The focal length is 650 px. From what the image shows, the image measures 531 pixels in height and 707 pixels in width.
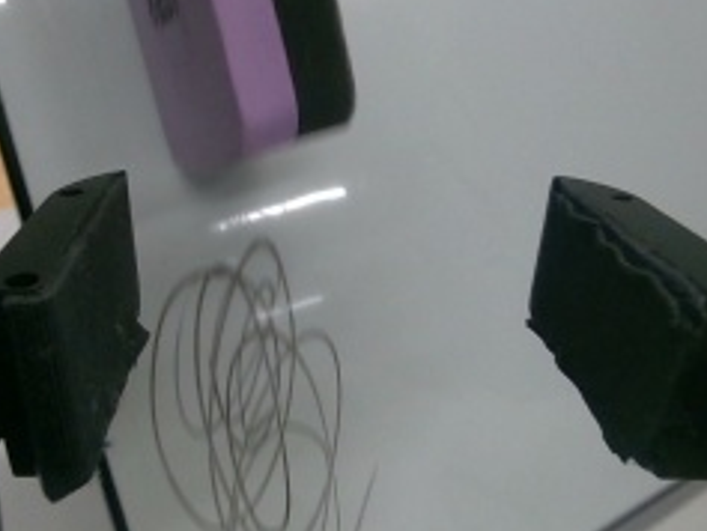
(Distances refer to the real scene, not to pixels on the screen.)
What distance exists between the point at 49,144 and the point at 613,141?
199mm

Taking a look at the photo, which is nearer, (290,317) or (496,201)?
(290,317)

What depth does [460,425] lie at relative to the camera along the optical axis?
0.224 metres

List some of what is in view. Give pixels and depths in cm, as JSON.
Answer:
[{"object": "scribble", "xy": [264, 416], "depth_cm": 18.5}, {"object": "eraser", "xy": [225, 25], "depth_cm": 12.0}]

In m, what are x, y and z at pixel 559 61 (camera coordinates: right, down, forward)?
(0.071, -0.071, 0.234)

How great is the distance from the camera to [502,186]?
0.224 metres

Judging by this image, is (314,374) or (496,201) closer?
(314,374)

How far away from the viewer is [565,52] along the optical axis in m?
0.235

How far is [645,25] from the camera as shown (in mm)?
256

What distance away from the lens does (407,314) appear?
0.208m

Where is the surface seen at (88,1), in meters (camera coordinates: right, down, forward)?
(-0.063, -0.063, 0.150)

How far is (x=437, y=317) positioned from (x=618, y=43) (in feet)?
0.414

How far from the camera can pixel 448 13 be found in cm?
20.7

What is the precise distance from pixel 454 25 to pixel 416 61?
1.9cm

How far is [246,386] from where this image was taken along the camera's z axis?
0.593ft

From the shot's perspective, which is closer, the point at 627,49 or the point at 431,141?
the point at 431,141

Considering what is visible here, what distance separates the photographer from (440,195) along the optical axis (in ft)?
0.692
